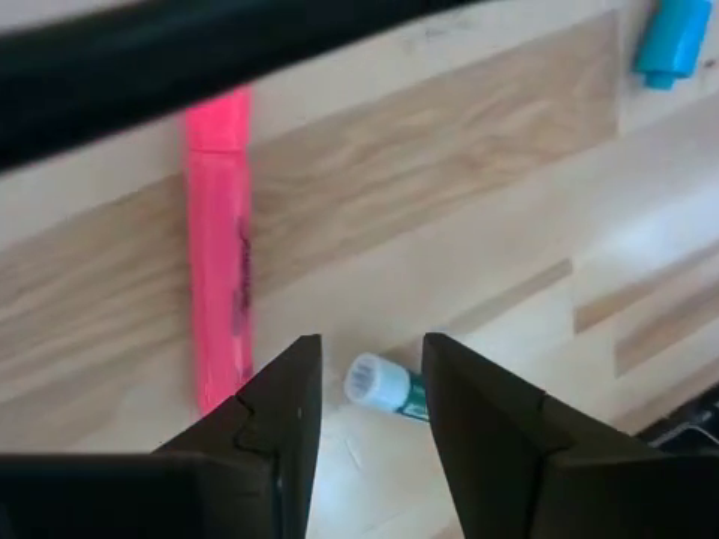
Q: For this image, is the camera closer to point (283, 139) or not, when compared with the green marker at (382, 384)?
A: yes
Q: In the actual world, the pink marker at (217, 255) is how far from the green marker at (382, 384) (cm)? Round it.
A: 8 centimetres
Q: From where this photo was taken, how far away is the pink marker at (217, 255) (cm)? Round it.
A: 13 centimetres
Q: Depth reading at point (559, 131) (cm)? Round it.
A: 18 centimetres
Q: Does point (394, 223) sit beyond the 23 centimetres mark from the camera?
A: no
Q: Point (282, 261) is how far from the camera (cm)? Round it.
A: 16 centimetres
